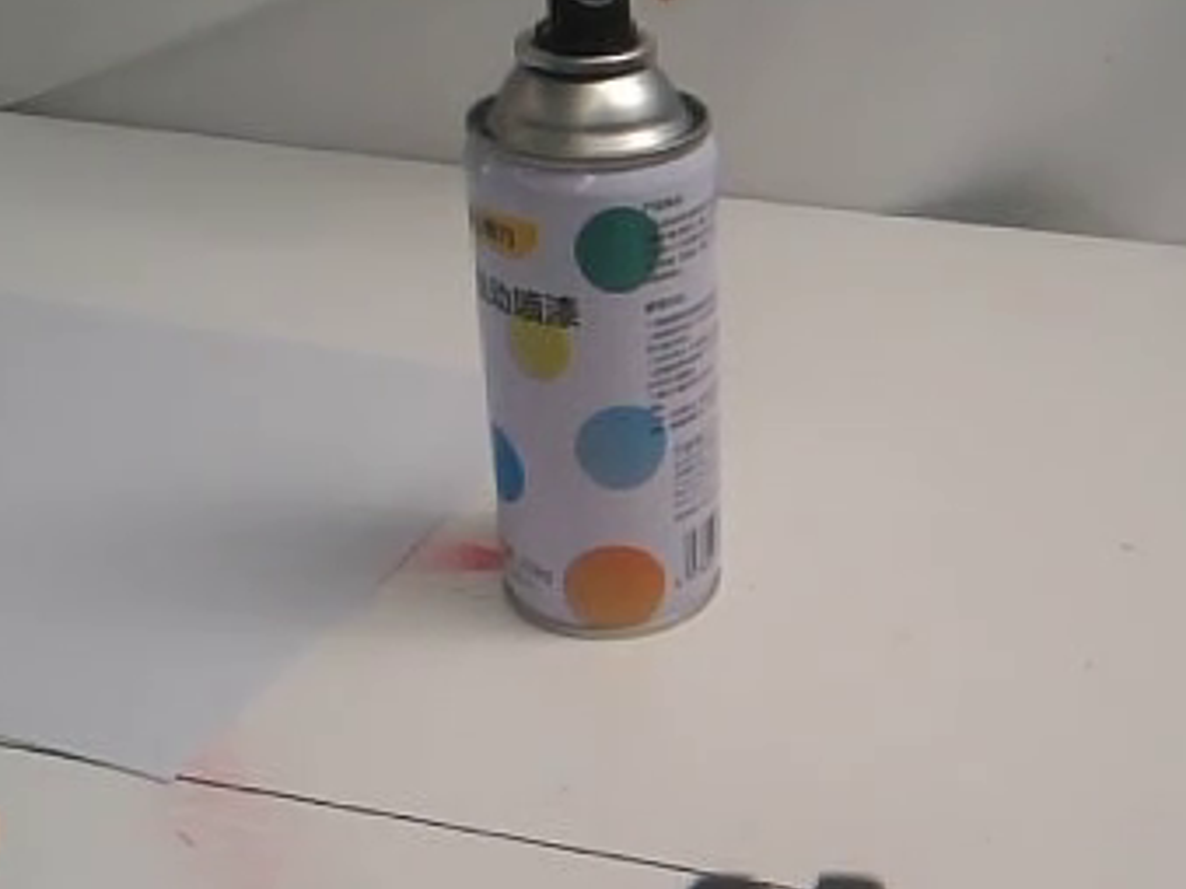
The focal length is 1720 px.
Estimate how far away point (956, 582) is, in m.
0.489
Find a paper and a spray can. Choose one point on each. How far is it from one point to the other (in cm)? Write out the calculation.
Paper: pixel (33, 509), depth ≈ 51.5 cm
Spray can: pixel (593, 365), depth ≈ 41.7 cm
Offset across the image ≈ 17.8 cm
Depth offset = 51.5 - 41.7 = 9.8 cm
Distance = √(offset across the image² + depth offset²) = √(17.8² + 9.8²) = 20.3 cm
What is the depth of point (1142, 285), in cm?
66.6
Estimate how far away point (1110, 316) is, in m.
0.642
